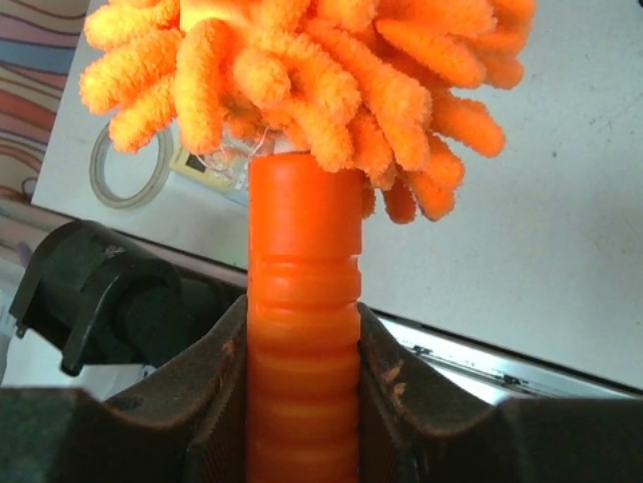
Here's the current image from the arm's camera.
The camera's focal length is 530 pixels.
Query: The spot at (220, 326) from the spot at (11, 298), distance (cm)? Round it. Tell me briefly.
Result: The spot at (11, 298) lies at a distance from the spot at (220, 326) of about 49 centimeters.
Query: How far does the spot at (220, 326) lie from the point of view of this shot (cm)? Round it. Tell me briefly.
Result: From where the picture was taken, the spot at (220, 326) is about 12 centimeters away.
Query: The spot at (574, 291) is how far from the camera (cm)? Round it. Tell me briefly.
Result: From the viewpoint of this photo, the spot at (574, 291) is 31 centimeters away.
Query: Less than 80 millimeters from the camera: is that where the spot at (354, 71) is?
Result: No
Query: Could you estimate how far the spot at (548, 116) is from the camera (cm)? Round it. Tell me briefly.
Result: The estimated depth of the spot at (548, 116) from the camera is 34 centimeters.
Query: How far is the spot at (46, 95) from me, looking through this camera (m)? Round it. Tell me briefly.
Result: The range from the camera to the spot at (46, 95) is 0.59 meters.
